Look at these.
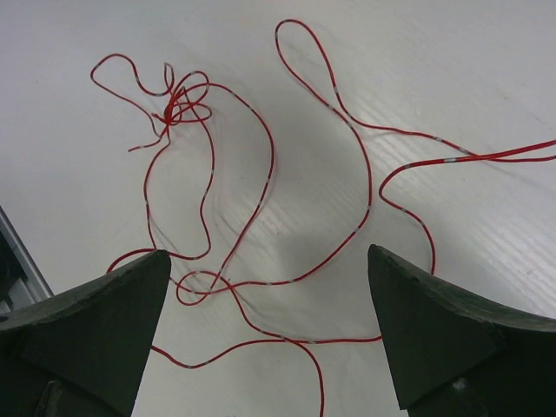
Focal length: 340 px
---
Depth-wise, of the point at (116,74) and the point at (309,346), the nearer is the point at (309,346).
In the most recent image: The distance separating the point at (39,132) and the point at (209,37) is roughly 17.6 centimeters.
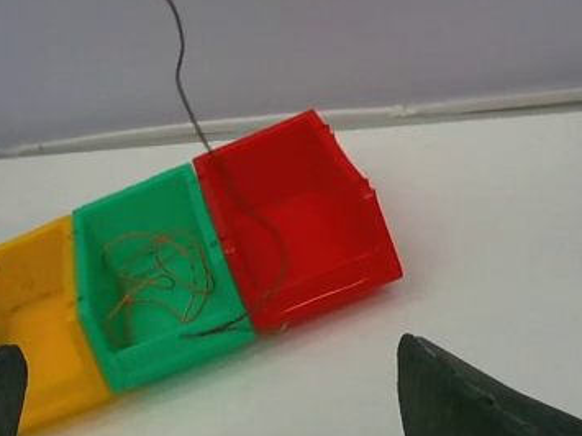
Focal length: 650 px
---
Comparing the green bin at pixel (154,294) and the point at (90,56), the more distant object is the point at (90,56).
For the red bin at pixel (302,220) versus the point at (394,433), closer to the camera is the point at (394,433).
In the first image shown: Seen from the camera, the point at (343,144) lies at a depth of 19.2 centimeters.
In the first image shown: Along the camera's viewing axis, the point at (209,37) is 22.8 centimeters out.
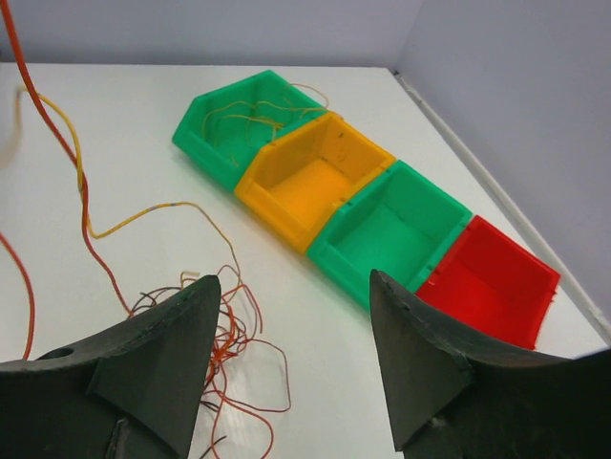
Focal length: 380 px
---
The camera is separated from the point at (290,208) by 50.6 centimeters.
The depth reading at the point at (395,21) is 76.2 centimeters.
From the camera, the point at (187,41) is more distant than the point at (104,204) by 20.8 centimeters.
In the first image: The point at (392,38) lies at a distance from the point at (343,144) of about 6.2 centimeters.
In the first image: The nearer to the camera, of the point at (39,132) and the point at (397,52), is the point at (397,52).
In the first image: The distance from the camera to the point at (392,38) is 18.4 centimeters.
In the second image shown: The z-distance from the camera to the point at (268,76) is 72.9 centimeters.
